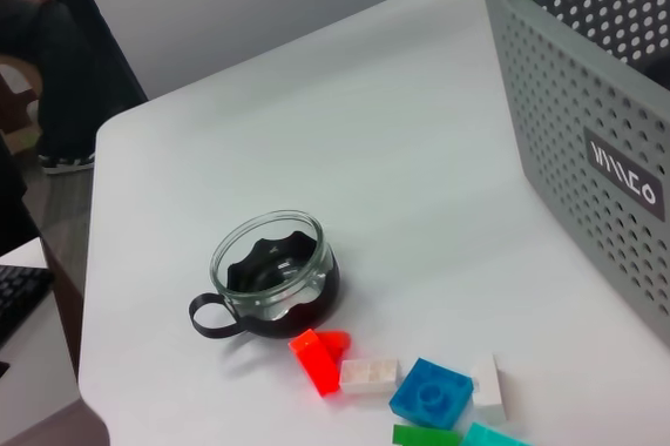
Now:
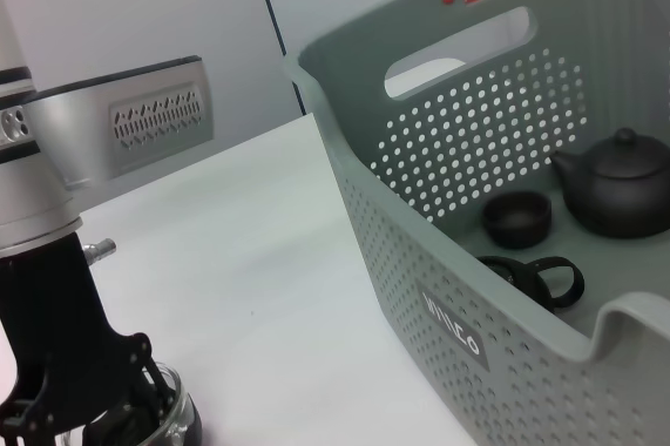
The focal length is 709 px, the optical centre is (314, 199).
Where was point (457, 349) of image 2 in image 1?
[625, 201]
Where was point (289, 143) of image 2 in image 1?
[421, 8]
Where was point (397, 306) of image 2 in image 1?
[550, 165]
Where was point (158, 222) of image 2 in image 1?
[287, 86]
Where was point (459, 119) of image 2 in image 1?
out of view
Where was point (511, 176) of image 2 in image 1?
out of view
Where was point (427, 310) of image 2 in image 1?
[594, 162]
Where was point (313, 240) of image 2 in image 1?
[449, 105]
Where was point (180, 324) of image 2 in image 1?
[312, 182]
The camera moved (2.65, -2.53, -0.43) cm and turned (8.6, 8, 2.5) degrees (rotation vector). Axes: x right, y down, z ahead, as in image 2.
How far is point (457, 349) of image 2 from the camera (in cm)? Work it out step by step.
Match in image 1: (625, 201)
Lens distortion: small
Corrected for the turn = (625, 201) rotated by (-8.6, -8, -2.5) degrees = (518, 295)
Disparity in x = 518 - 457 = 61 px
Pixels from centre = 518 - 314 = 204 px
Depth = (focal length × move right - pixels from centre × move ahead) / disparity = (709 × 2.65 - 204 × (-0.43)) / 61 = (1878.85 - (-87.72)) / 61 = 1966.57 / 61 = 32.2 cm
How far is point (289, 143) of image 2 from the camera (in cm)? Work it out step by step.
Match in image 1: (421, 8)
Lens distortion: small
Corrected for the turn = (421, 8) rotated by (-8.6, -8, -2.5) degrees = (314, 118)
Disparity in x = 314 - 289 = 25 px
Pixels from centre = 314 - 314 = 0 px
Depth = (focal length × move right - pixels from centre × move ahead) / disparity = (709 × 2.65 - 0 × (-0.43)) / 25 = (1878.85 - 0) / 25 = 1878.85 / 25 = 75.2 cm
